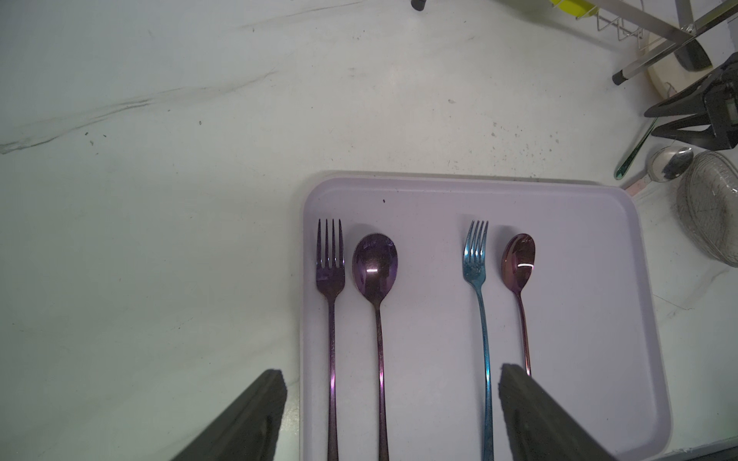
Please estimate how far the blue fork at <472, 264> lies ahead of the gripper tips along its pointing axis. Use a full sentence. Only counting the approach direction, the blue fork at <472, 264> is forward of the fingertip plane by 148 millimetres.
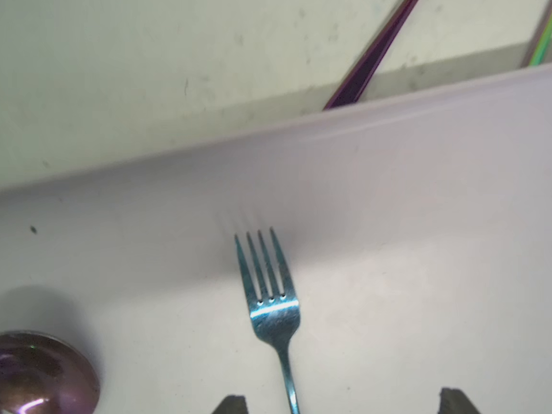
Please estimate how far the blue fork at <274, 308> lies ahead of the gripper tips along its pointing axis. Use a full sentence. Only counting the approach direction, the blue fork at <274, 308> is forward of the fingertip plane by 57 millimetres.
